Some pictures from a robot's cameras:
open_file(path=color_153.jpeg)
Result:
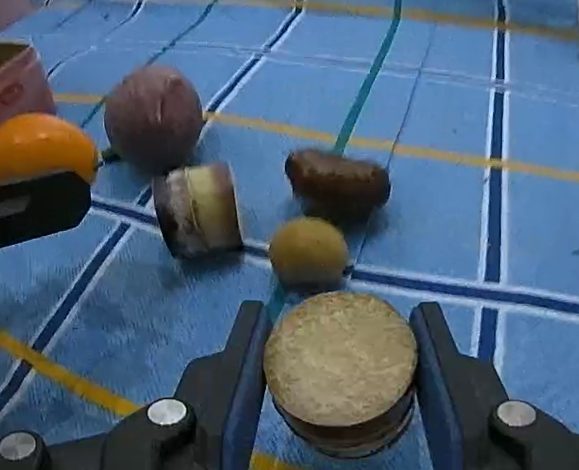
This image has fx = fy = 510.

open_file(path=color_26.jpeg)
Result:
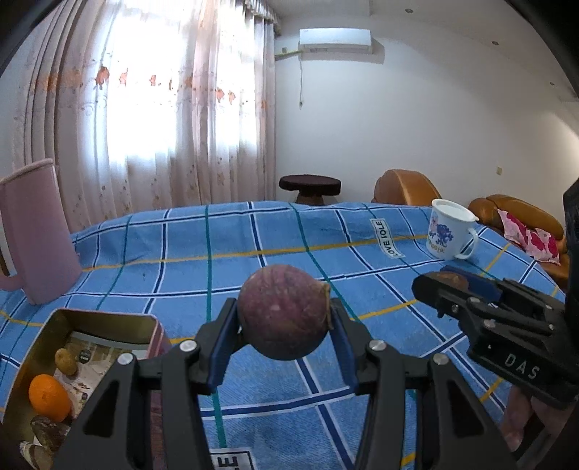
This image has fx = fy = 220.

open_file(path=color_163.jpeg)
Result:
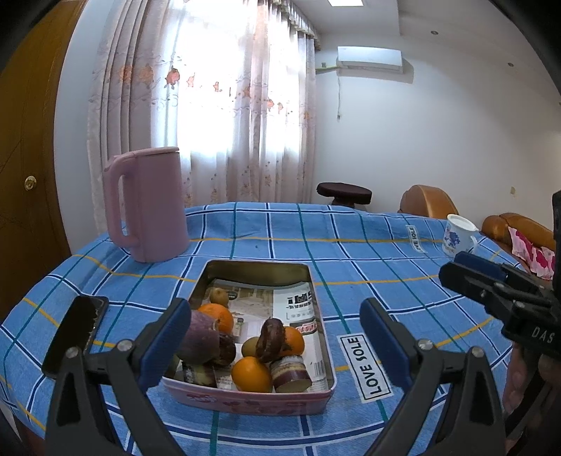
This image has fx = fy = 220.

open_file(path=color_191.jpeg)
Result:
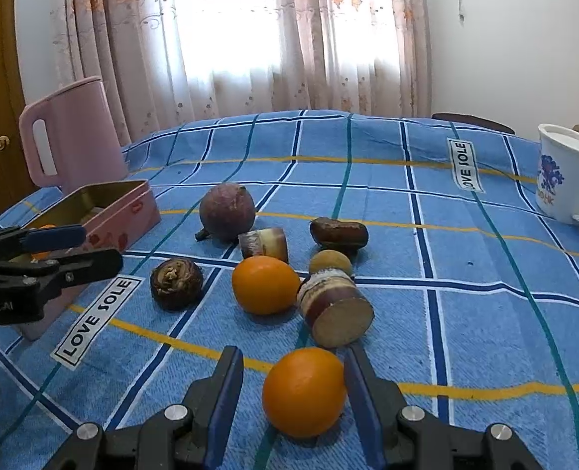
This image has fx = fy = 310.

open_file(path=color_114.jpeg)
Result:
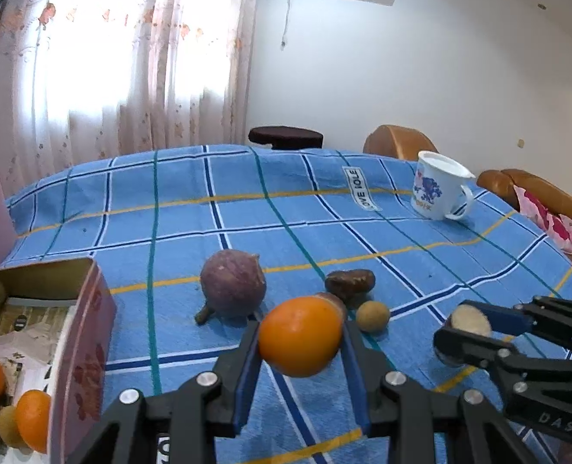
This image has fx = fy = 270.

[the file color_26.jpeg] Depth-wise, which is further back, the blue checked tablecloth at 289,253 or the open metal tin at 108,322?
the blue checked tablecloth
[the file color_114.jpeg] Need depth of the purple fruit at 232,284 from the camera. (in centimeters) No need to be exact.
17 cm
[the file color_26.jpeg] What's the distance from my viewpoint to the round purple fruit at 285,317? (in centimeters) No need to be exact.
9 cm
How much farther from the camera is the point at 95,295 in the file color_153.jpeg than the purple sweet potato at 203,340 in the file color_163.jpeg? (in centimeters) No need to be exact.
4 cm
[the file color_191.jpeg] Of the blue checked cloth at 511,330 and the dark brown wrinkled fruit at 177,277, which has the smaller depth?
the blue checked cloth
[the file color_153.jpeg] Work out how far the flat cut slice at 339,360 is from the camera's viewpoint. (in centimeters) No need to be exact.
11 cm
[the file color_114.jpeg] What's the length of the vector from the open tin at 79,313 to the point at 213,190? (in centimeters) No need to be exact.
26 cm
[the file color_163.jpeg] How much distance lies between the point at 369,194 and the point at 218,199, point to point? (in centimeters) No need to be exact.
151 cm
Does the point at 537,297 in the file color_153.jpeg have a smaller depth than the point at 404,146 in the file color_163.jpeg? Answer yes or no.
yes
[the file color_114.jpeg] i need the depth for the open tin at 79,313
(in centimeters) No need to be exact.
12 cm
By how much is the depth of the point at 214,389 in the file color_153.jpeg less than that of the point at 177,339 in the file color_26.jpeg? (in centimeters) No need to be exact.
10 cm
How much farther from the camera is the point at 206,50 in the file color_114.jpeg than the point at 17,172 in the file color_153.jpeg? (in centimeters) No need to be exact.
140 cm
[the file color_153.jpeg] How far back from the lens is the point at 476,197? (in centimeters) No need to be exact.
21 cm
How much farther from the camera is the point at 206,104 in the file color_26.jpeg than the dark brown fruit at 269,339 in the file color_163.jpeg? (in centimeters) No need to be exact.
103 cm
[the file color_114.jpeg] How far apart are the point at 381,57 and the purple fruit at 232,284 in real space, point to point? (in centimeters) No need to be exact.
256 cm
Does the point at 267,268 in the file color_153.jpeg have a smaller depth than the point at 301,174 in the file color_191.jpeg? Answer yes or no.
yes
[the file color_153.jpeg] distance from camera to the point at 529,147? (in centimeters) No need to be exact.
23 cm
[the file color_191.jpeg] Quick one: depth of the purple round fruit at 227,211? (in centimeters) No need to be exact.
24 cm
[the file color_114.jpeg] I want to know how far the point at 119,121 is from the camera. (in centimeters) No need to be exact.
104 cm
